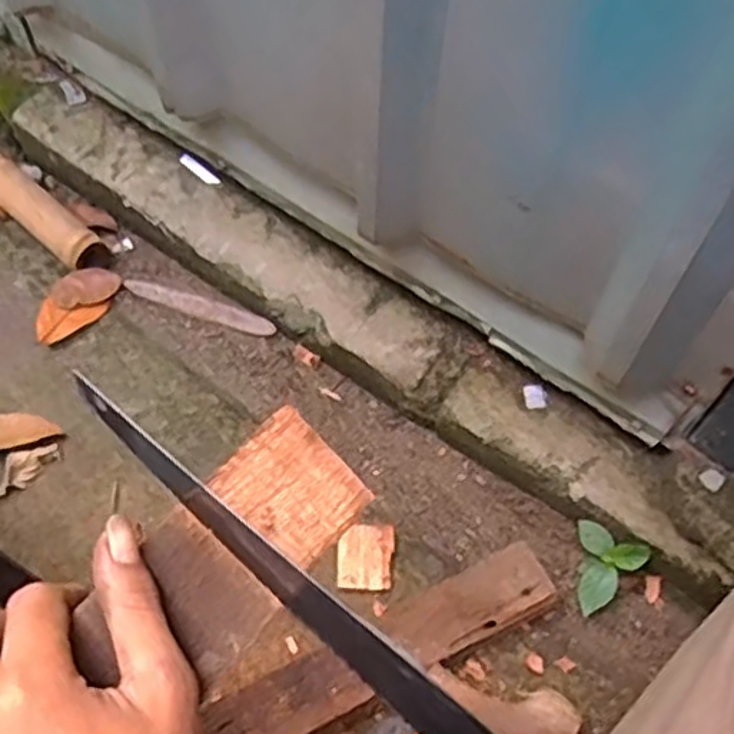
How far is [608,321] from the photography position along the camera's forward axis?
0.67 meters

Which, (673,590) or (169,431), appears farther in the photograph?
(169,431)

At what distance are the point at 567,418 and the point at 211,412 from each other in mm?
366

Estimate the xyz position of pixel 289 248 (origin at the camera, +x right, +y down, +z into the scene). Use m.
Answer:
(-0.084, -0.130, 0.921)

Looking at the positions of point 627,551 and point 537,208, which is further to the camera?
point 627,551

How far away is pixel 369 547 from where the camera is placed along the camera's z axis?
2.623 feet

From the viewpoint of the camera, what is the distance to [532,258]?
0.69m

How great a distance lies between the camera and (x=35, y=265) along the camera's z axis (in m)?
0.97

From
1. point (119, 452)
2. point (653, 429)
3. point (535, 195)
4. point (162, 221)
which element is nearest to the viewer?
point (535, 195)

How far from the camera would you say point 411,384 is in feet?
2.79

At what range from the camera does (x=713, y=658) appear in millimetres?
560

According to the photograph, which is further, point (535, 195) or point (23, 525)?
point (23, 525)

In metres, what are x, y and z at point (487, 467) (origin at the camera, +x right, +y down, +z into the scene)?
(0.122, 0.102, 0.849)

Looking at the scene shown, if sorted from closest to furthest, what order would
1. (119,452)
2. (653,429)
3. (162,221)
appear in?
(653,429), (119,452), (162,221)

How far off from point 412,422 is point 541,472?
152mm

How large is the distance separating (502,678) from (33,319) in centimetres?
62.5

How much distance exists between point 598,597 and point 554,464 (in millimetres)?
130

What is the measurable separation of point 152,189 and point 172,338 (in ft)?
0.56

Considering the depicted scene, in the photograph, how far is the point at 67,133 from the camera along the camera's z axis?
1.00 meters

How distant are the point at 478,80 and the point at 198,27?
0.948ft

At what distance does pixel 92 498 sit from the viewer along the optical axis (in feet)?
2.74

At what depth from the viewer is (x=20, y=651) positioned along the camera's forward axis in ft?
0.88

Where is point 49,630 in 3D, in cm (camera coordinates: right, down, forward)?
(-10.8, 8.9, 28.1)
